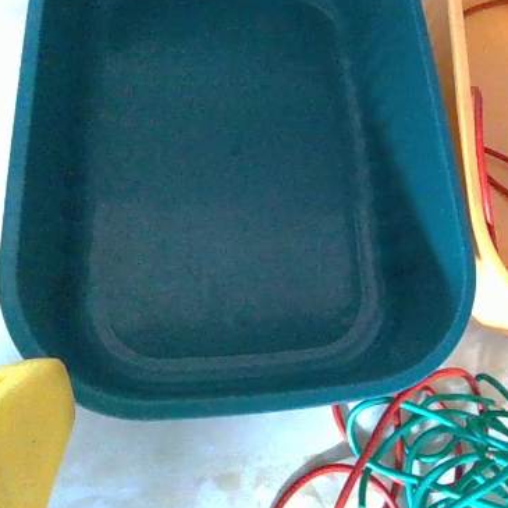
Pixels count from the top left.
Input: Is the claw currently positioned right of the teal bin seen at 235,228? Answer yes or no.
Output: yes
Input: Is advancing the gripper 2.6 inches enough to take its fingertips past the teal bin seen at 235,228? Answer yes or no.
Output: no
